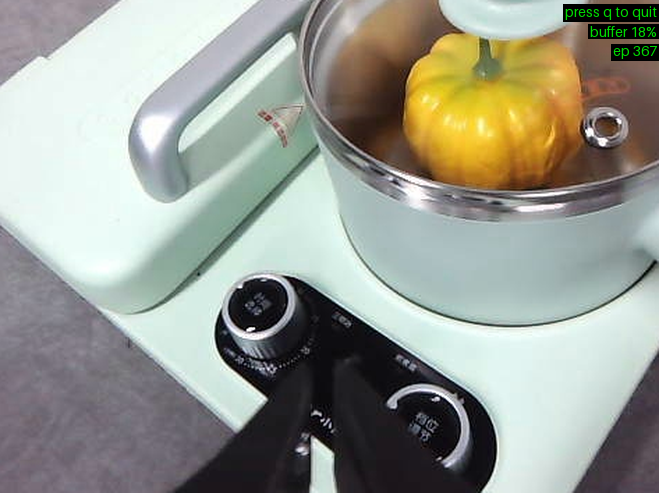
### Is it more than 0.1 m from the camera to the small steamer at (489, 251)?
yes

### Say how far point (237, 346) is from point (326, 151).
0.099 m

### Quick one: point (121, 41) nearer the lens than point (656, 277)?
no

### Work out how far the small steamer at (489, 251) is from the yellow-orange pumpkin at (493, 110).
0.078 m

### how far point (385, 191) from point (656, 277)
0.130 m

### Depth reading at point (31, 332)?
0.374 m

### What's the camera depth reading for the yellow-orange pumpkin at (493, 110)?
0.268 m

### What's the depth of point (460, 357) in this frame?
0.262 m

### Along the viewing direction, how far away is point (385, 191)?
0.218 m

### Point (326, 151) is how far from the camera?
0.241 m

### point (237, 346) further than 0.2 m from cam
yes

